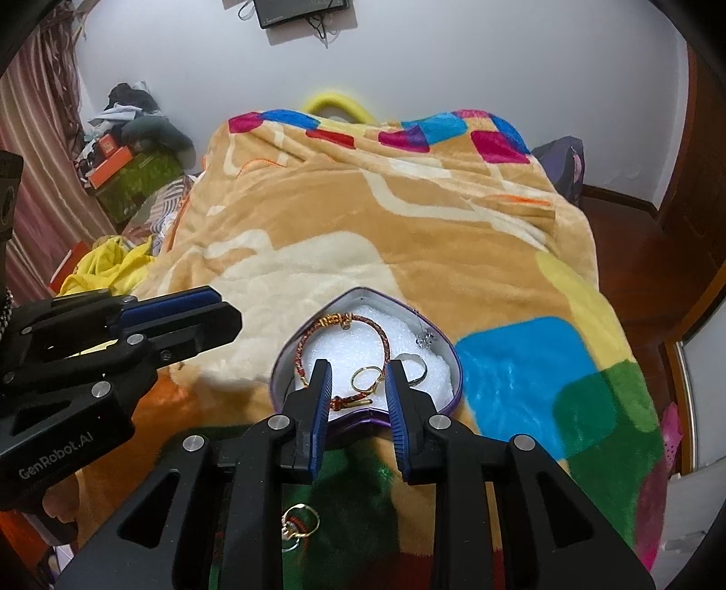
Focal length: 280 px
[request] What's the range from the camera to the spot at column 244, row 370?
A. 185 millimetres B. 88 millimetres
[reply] A.
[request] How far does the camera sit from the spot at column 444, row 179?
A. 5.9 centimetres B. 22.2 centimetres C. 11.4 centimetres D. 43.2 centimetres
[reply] D.
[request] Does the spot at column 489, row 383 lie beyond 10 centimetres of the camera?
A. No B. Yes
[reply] B.
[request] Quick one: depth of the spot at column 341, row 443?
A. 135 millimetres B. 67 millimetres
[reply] A.
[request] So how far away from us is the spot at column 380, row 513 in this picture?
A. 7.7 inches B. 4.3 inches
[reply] B.
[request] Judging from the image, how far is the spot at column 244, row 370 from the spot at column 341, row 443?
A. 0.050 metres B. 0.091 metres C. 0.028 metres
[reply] B.
